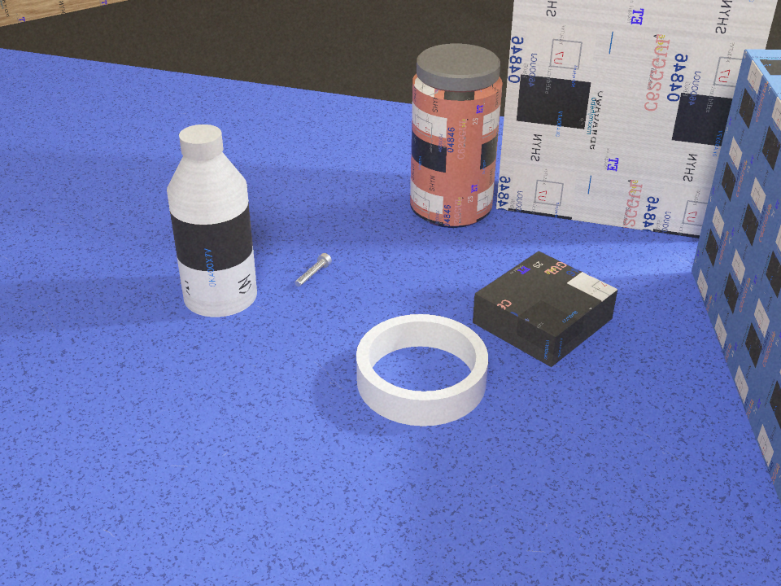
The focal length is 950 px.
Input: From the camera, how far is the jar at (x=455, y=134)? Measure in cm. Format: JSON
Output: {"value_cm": 78.4}
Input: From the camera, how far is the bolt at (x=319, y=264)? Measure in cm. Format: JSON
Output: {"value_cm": 78.5}
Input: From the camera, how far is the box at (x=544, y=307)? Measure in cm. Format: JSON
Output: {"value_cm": 70.3}
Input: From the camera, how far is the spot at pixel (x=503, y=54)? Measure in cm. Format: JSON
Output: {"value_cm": 310.2}
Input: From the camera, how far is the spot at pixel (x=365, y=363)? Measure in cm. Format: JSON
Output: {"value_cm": 66.0}
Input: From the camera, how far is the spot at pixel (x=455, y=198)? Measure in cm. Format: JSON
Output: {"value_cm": 82.0}
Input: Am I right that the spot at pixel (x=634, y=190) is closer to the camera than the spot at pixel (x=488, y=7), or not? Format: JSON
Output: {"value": true}
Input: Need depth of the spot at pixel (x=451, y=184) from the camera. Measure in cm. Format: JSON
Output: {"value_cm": 81.2}
